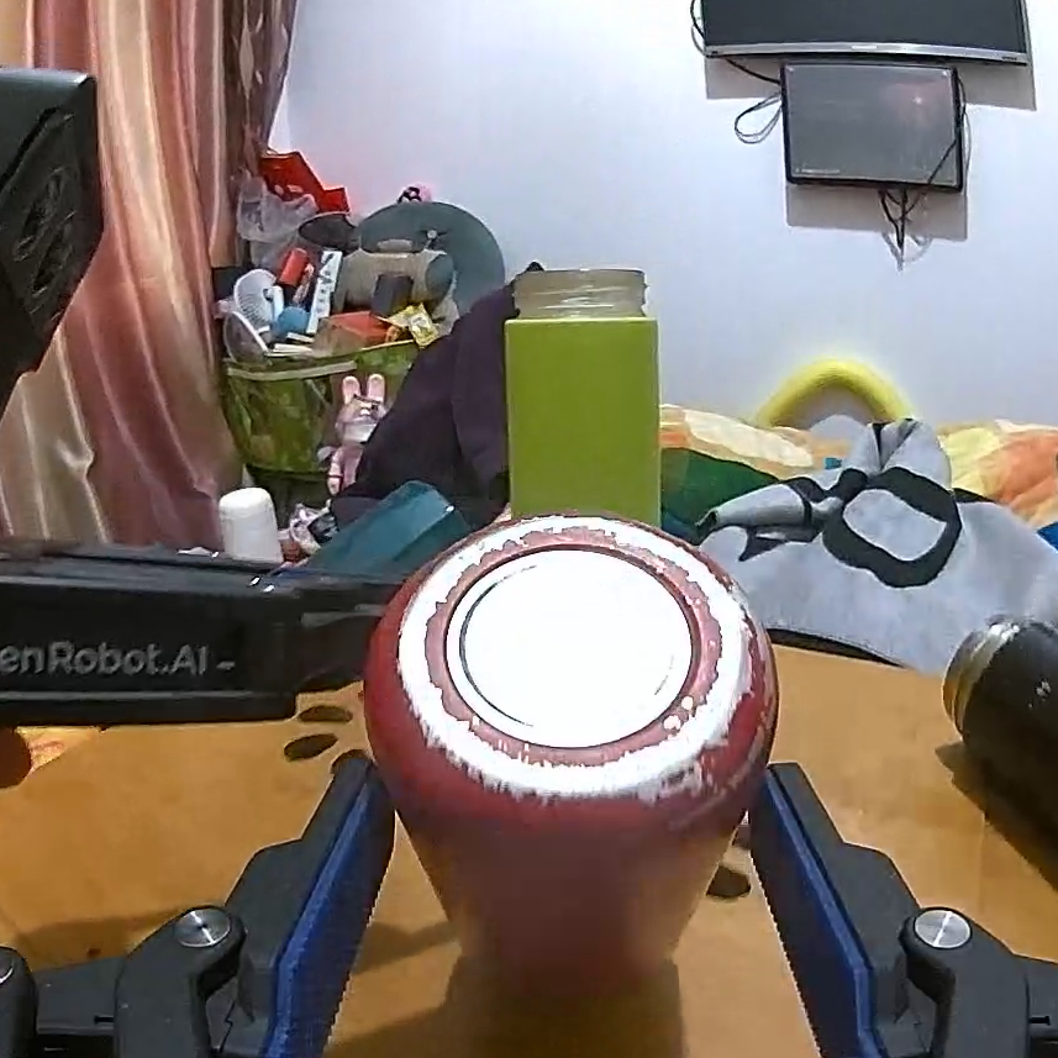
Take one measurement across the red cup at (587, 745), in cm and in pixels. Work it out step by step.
True span ≈ 5.5 cm
Endpoints: (405, 829), (773, 660)
Apparent span = √((773 - 405)² + (829 - 660)²) = 405 px
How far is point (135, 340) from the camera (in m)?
1.610
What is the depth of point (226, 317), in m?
1.879
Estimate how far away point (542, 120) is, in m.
1.705
